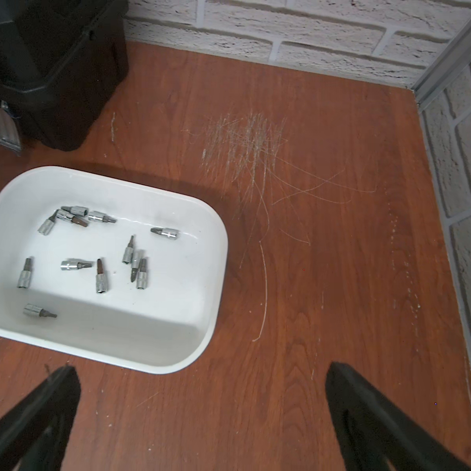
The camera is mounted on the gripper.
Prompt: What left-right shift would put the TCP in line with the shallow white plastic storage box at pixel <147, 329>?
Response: 6.5 centimeters left.

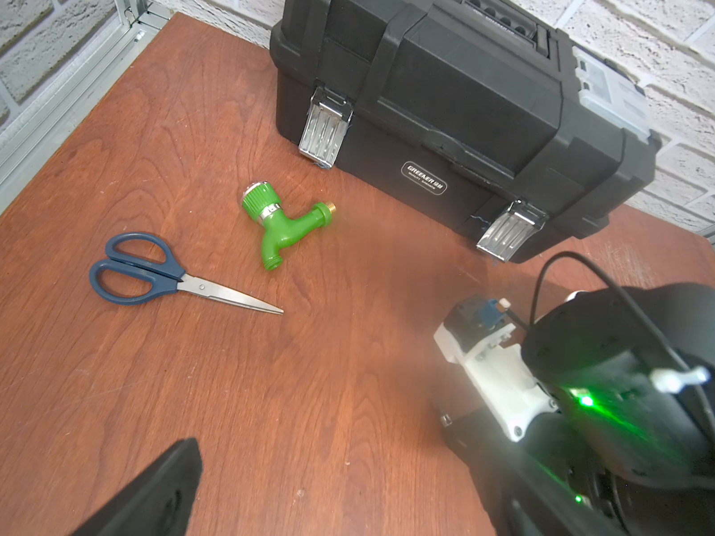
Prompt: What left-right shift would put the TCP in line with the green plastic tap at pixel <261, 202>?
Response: 8.4 centimeters left.

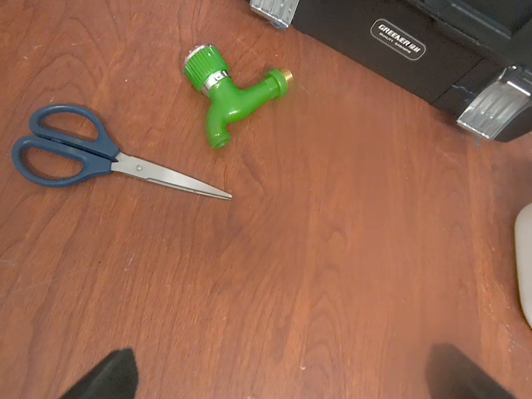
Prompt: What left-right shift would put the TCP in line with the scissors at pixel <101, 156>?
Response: 15.0 centimeters left.

